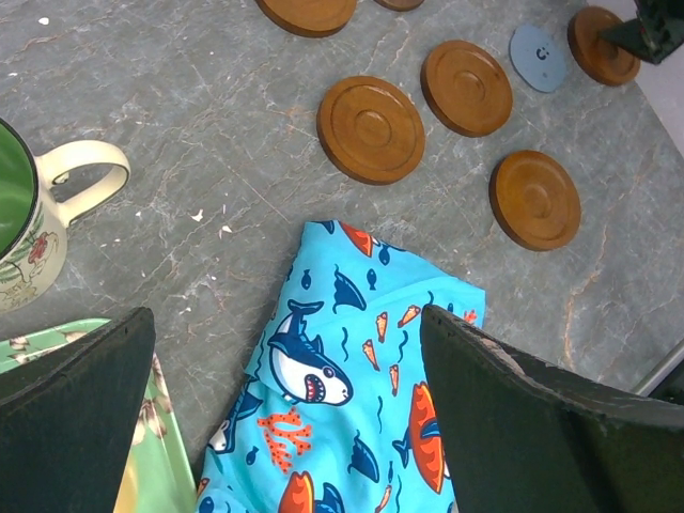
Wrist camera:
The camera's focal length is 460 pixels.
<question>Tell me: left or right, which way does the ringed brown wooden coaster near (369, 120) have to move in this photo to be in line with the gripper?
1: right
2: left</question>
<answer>2: left</answer>
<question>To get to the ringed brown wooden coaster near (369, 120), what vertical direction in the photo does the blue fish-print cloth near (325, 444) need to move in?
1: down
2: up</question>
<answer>2: up</answer>
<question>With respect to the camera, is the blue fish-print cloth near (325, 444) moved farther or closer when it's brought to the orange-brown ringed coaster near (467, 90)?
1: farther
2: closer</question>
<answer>1: farther</answer>
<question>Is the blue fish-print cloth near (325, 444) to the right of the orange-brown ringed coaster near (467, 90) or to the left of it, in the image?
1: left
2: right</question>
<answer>1: left</answer>
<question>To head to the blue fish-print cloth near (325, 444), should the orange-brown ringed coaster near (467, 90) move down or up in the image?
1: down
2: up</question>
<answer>1: down</answer>
